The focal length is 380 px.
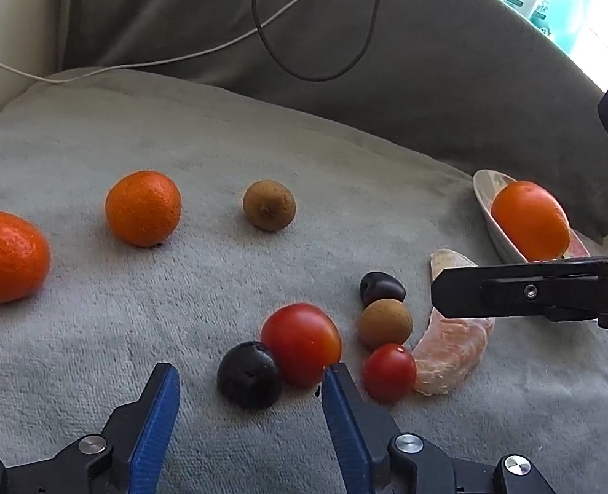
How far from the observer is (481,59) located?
32.7cm

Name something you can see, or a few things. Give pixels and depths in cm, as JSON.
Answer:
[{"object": "dark plum", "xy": [249, 383], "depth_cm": 12.3}, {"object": "grey backrest", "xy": [382, 20], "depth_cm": 30.0}, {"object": "brown fruit", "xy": [269, 204], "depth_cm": 19.5}, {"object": "large tomato", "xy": [302, 343], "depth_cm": 13.8}, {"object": "grey cushion", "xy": [74, 358], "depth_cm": 11.5}]

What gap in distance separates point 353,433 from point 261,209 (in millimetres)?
133

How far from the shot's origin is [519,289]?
0.394 feet

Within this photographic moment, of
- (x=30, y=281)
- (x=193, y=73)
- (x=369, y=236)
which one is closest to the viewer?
(x=30, y=281)

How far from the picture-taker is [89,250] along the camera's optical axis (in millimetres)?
154

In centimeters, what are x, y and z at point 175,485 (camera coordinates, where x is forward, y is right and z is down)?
(10.0, -4.0, 7.8)

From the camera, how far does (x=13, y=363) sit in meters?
0.102

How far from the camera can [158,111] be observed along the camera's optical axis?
0.256 meters

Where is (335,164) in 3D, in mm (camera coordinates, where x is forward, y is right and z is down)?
(286, 25, -63)

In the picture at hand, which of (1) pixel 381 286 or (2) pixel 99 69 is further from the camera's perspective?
(2) pixel 99 69

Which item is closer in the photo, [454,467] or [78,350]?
[454,467]

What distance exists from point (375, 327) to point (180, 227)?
0.109 m

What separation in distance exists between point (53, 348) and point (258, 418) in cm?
8.2

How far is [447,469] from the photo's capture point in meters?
0.067

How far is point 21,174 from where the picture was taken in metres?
0.167

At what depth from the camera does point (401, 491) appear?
66 millimetres

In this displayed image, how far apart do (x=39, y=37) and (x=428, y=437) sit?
39.7 centimetres
